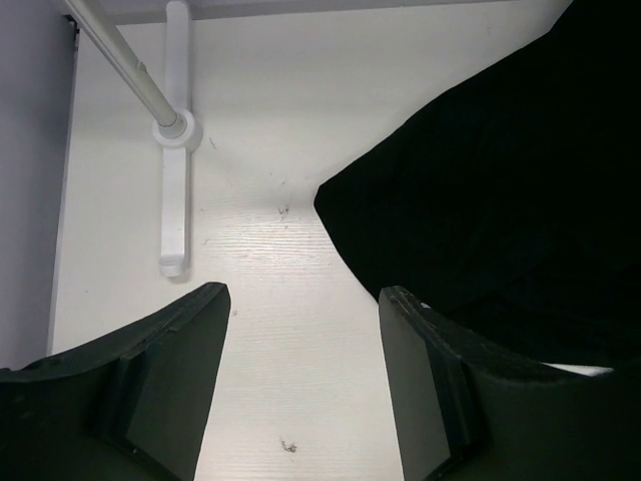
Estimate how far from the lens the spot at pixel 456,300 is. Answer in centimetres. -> 43.3
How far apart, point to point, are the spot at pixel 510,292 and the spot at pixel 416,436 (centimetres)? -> 37.9
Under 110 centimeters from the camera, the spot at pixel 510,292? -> Yes.
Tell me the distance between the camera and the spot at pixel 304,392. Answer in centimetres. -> 44.1
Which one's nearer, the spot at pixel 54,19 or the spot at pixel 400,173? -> spot at pixel 400,173
